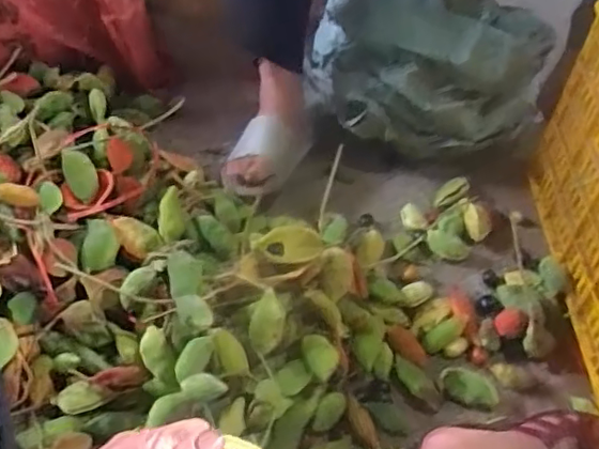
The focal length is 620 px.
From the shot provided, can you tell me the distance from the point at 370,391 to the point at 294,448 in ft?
0.418

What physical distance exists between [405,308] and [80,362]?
452mm

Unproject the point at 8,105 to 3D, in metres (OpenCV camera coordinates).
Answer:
(-0.490, -0.200, 1.054)

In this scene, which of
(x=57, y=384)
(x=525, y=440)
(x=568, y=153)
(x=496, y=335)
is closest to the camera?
(x=525, y=440)

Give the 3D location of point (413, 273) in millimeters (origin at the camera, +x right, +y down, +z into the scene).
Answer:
(179, 76, 968)

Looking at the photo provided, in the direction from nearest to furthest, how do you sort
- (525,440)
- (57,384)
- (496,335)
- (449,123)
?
(525,440) < (57,384) < (496,335) < (449,123)

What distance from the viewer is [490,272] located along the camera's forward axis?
97.5 centimetres

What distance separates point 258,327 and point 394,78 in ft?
1.622

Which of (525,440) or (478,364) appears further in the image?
(478,364)

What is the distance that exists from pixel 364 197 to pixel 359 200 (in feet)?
0.037

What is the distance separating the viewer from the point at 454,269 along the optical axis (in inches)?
38.50

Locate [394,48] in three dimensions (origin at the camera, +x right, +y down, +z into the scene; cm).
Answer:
(15.5, -28.8, 102.1)

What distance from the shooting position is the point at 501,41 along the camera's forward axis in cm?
103.7

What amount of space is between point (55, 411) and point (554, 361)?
652 mm

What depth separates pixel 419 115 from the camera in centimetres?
106.4

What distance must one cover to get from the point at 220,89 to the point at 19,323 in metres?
0.665

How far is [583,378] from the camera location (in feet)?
2.635

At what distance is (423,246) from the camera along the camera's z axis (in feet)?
3.241

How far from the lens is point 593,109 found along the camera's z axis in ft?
3.101

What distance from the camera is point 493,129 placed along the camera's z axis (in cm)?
112.1

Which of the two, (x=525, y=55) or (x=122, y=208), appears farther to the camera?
(x=525, y=55)

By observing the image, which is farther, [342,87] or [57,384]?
[342,87]

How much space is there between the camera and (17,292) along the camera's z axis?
2.663 ft
